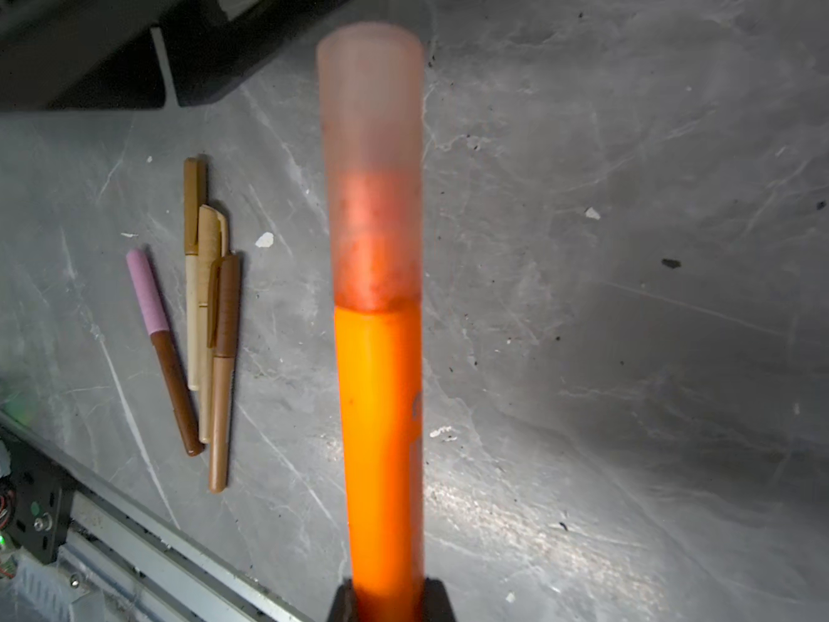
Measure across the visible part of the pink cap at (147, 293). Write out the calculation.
Actual size ≈ 5.7 cm
Edges: (134, 249), (158, 331)
Apparent size = √((158 - 134)² + (331 - 249)²) = 85 px
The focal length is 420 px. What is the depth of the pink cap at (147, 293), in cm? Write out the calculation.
Distance = focal length · actual size / apparent size = 420 · 5.7 / 85 = 28.2 cm
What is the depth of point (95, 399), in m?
0.323
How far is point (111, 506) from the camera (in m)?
0.318
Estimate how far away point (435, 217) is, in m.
0.207
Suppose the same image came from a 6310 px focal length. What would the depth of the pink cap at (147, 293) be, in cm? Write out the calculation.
Distance = focal length · actual size / apparent size = 6310 · 5.7 / 85 = 423.1 cm
